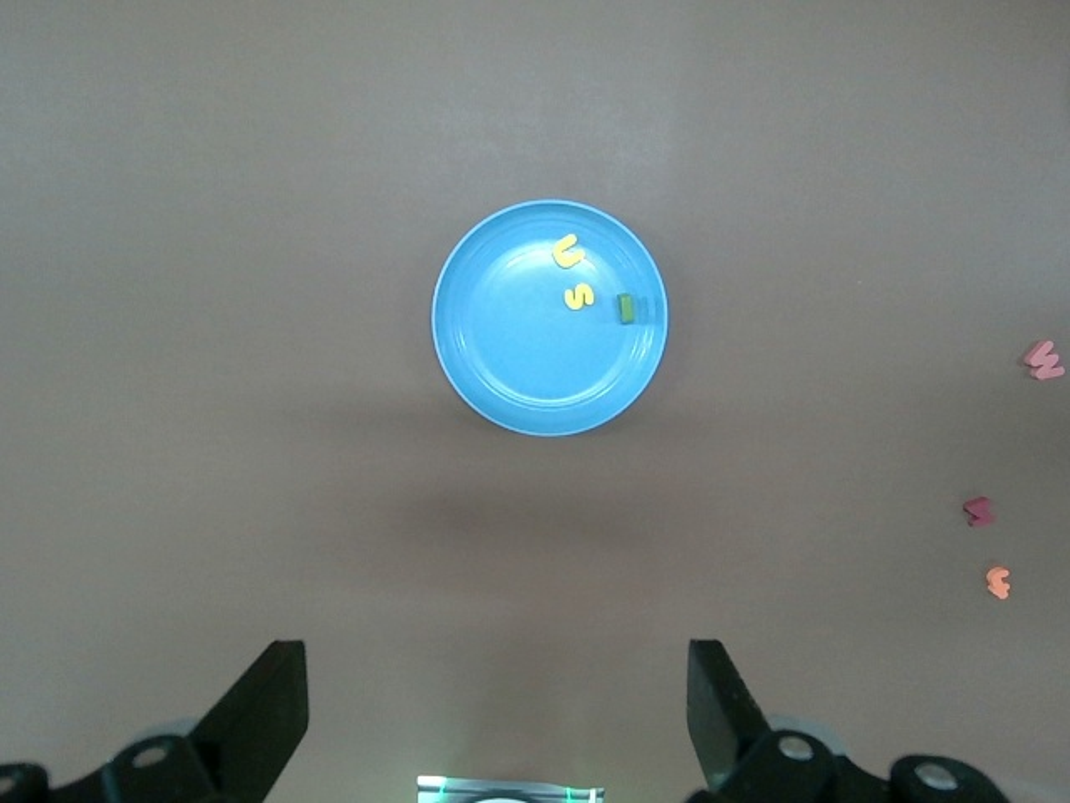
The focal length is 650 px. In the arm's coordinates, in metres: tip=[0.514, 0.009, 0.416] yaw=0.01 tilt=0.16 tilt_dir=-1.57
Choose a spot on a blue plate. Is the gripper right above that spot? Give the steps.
Blue plate: at (520, 355)
Going straight down, the gripper lands at: (528, 361)
Offset right in the image ≈ -0.006 m
Offset up in the image ≈ 0.006 m
Image right, in the arm's axes = (cos(yaw), sin(yaw)) = (cos(0.01), sin(0.01)) = (1.000, 0.010)
Image up, in the arm's axes = (-sin(yaw), cos(yaw)) = (-0.010, 1.000)
Move = offset right × image right + offset up × image up = -0.006 × (1.000, 0.010) + 0.006 × (-0.010, 1.000) = (-0.006, 0.006) m
New position = tip + move = (0.514, 0.009) + (-0.006, 0.006) = (0.508, 0.015) m
Distance to move = √((-0.006)² + 0.006²) = 0.008 m
Lined up (within 0.02 m)? 0.008 < 0.02, so yes
